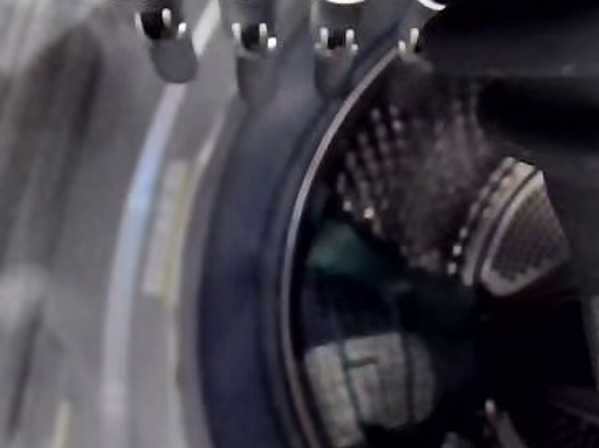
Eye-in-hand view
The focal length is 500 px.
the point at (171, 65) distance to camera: 156mm.
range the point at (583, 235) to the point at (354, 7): 79mm.
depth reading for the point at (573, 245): 80mm.
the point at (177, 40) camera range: 143mm.
